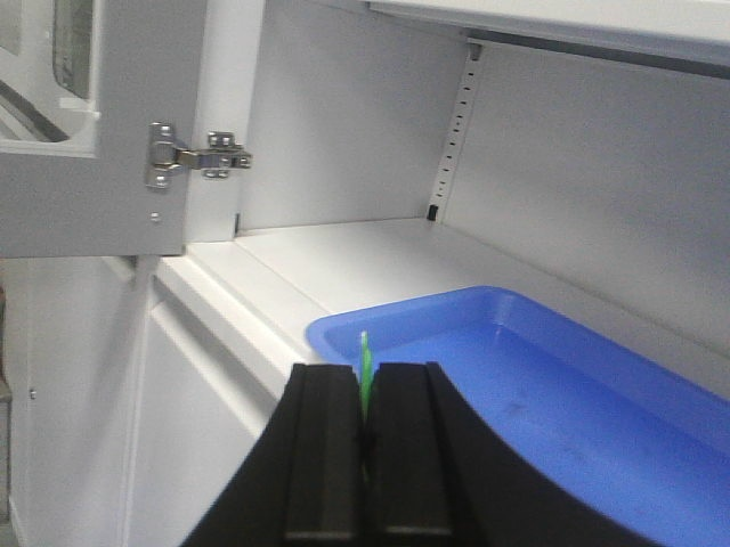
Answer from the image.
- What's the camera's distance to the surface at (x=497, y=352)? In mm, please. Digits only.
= 487
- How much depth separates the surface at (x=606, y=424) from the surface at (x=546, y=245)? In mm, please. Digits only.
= 318
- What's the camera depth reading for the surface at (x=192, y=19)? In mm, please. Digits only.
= 491
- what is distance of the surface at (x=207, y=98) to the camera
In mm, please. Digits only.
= 528
